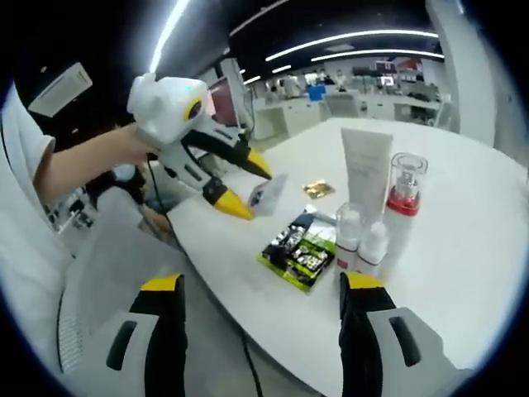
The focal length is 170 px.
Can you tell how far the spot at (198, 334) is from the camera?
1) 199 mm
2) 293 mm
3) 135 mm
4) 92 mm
1
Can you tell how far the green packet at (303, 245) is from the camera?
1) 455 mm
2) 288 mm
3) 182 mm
2
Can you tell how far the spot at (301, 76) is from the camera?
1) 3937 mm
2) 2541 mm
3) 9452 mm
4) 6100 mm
1
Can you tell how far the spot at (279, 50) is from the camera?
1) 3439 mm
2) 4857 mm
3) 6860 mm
1
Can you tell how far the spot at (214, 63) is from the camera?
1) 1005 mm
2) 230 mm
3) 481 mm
3
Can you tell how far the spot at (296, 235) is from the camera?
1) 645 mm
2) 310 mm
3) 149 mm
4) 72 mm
2
